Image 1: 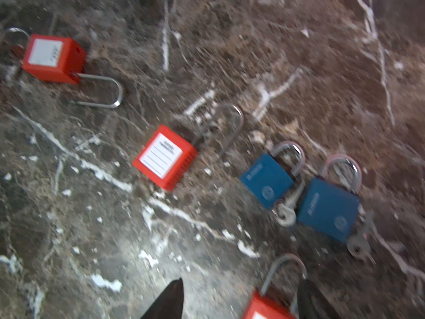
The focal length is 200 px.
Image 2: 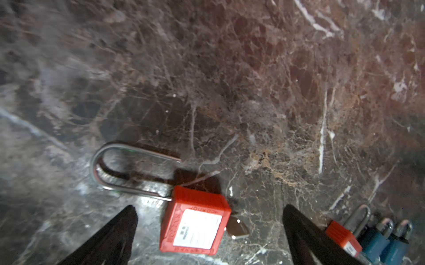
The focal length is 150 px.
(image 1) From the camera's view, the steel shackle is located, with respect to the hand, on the right.
